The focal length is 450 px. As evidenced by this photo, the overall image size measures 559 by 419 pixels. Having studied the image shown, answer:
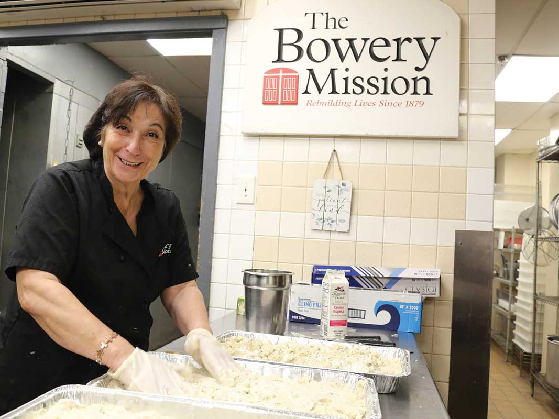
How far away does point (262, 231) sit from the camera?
2.36 meters

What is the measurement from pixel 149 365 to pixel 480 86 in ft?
6.56

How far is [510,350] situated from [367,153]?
467 centimetres

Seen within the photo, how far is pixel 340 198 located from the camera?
89.2 inches

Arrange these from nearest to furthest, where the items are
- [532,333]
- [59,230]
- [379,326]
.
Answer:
[59,230] < [379,326] < [532,333]

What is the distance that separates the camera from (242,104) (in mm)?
2425

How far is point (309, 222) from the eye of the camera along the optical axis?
2308 millimetres

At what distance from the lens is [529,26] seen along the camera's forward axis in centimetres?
330

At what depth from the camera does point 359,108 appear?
7.45 feet

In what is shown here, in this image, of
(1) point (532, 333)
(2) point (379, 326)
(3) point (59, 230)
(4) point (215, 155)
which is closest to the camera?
(3) point (59, 230)

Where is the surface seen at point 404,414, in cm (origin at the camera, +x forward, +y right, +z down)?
(104, 29, 48)

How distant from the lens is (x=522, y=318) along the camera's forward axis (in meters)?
5.04

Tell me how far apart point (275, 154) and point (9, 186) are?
2.57 m

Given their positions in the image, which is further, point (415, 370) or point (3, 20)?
point (3, 20)

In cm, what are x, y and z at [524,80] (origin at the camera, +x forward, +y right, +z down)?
(444, 245, -129)

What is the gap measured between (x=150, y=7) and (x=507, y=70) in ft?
11.0

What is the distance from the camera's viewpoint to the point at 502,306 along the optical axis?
594 centimetres

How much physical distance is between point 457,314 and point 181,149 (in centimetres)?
448

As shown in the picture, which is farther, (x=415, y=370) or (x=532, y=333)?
(x=532, y=333)

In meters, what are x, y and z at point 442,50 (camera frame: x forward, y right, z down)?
(2.22, 0.81, -0.80)

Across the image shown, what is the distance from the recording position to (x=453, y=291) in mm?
2106

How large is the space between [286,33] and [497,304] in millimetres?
5324

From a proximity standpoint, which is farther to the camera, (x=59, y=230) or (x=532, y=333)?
(x=532, y=333)
